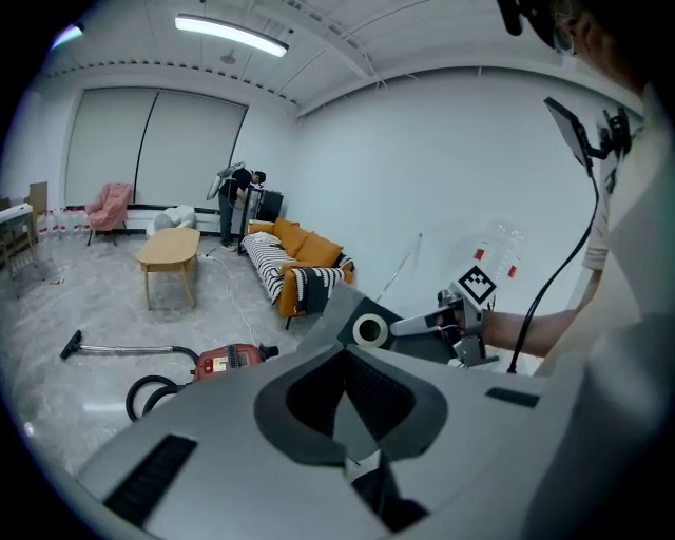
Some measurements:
Query: Find the depth of the spot at pixel (277, 266). Answer in m. Digits only.
Result: 1.45
Query: Check whether the distance from the camera to the spot at pixel (366, 167) exceeds 2m. Answer yes or no.
Result: No
Query: Along the viewing direction, how far away is the vacuum at (228, 361), in m? Digits only.
Result: 0.49
Query: Would the spot at pixel (235, 176) be farther from the viewpoint than the spot at pixel (364, 244)? Answer yes or no.
Result: Yes
Query: How far is the spot at pixel (462, 251) from me, looking through this camera, in m? Digits only.
Result: 0.92
Query: i need the depth for the spot at pixel (196, 334)
Answer in m. Digits only.
Result: 0.89
